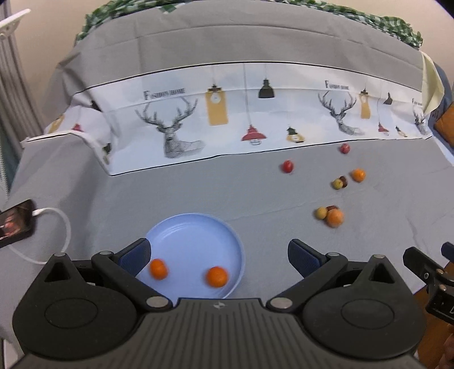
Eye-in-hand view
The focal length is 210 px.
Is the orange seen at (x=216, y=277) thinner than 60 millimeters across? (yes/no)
Yes.
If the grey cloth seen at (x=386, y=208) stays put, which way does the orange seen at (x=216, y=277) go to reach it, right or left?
right
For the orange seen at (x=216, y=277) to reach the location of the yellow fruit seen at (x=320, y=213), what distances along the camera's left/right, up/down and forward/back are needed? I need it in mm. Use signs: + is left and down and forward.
[-226, -93, 97]
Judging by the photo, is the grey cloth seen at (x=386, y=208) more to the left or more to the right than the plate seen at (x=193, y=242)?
right
